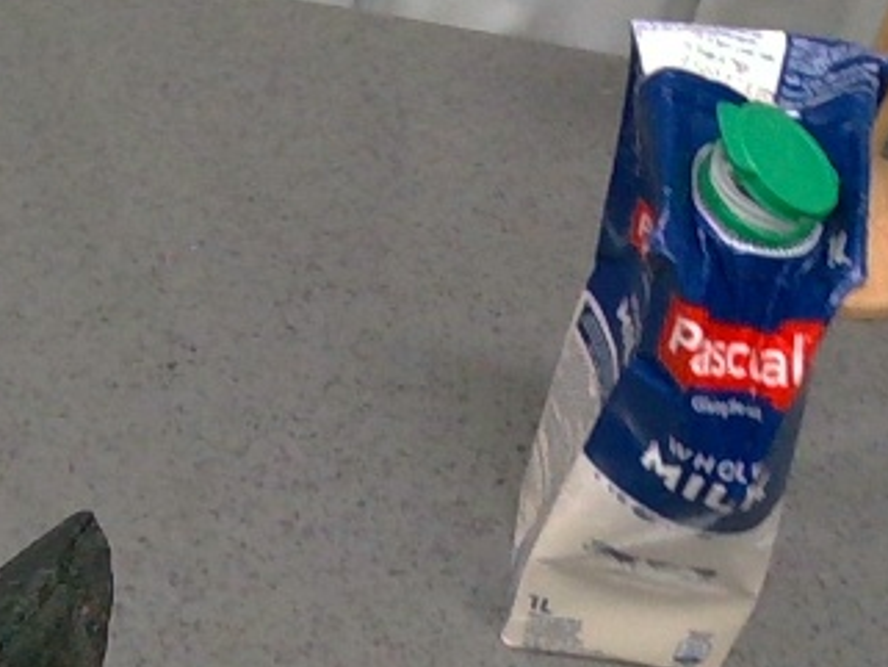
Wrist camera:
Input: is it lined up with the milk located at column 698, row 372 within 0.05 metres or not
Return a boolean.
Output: False
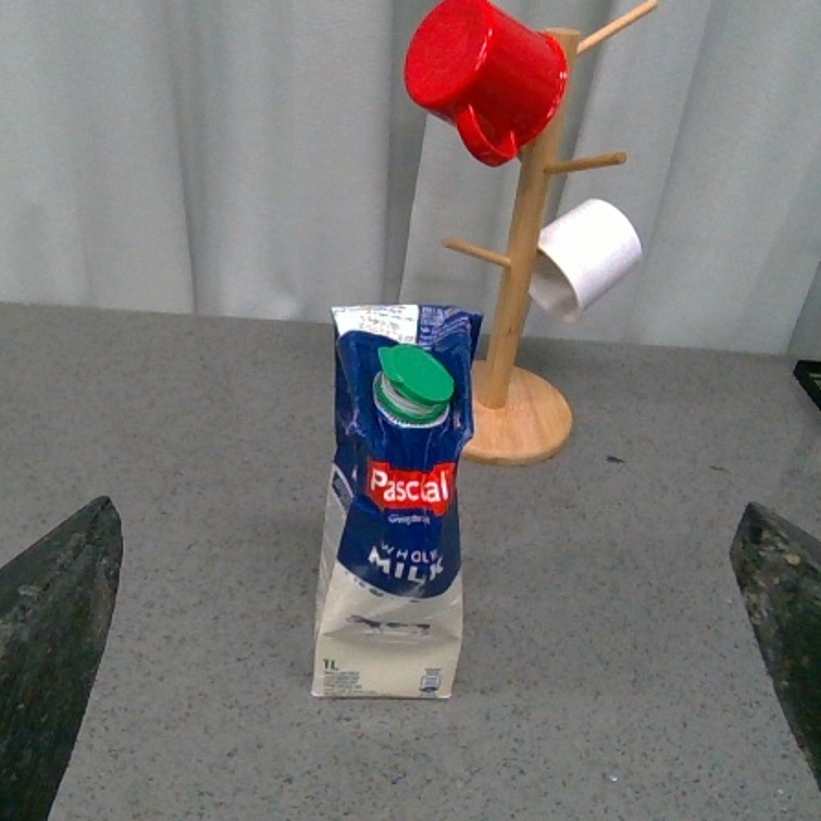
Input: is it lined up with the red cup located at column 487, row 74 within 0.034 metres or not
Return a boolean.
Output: False
